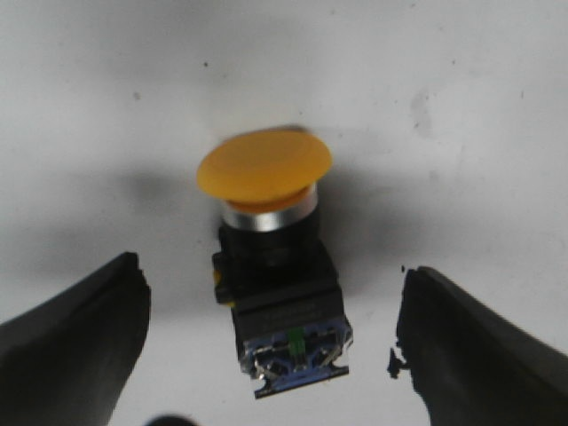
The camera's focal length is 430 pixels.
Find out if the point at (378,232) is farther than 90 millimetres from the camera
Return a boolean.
true
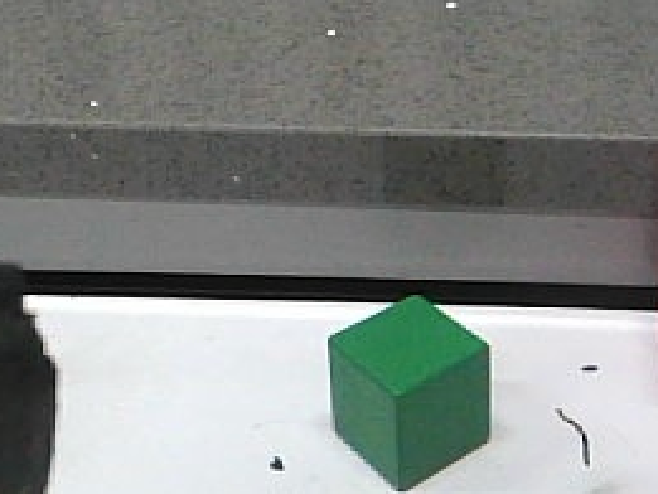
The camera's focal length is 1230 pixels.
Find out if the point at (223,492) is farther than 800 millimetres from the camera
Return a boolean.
false
